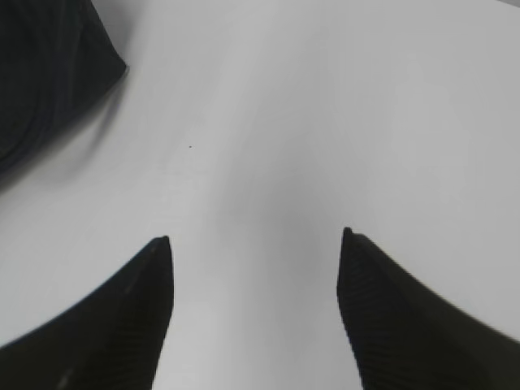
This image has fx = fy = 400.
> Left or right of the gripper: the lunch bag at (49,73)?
left
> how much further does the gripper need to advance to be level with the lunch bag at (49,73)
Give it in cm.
approx. 22.1 centimetres
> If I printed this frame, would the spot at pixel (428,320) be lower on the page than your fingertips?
yes
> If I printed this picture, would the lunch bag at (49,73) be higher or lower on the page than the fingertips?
higher
